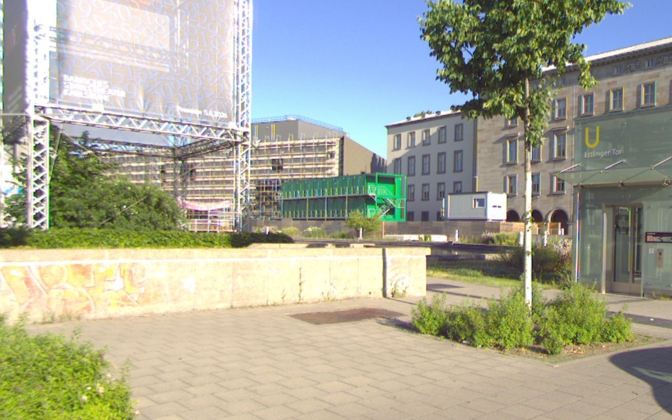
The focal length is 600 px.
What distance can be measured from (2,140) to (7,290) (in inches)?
468

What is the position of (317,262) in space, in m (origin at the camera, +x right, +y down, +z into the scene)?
(-0.30, 0.90, 10.60)

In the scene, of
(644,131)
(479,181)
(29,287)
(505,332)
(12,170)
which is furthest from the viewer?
(479,181)

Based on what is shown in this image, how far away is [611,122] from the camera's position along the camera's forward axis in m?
13.9

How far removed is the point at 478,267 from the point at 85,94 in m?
11.5

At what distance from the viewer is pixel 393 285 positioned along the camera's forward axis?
1153 cm

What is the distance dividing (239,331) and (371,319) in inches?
76.7

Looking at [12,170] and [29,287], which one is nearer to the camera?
[29,287]

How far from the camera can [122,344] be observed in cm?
684

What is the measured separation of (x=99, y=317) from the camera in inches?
337

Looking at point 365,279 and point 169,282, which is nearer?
point 169,282

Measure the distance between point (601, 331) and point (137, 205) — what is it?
485 inches

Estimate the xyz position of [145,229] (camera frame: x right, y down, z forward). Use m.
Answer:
(-4.34, 0.46, 14.60)

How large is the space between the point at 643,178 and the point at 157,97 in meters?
12.0

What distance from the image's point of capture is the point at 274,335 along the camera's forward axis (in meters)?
7.40

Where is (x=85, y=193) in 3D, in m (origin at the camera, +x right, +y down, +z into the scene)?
(-6.22, -0.38, 16.13)

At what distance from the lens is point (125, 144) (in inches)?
813

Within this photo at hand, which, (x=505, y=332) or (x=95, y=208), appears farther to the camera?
(x=95, y=208)

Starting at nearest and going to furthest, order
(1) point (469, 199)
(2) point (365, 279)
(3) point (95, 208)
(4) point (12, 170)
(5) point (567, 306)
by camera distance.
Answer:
(5) point (567, 306), (2) point (365, 279), (3) point (95, 208), (4) point (12, 170), (1) point (469, 199)

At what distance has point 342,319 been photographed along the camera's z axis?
860 cm

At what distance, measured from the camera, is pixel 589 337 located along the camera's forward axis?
23.4ft

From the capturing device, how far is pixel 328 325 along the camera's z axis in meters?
8.01

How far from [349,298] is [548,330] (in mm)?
4455
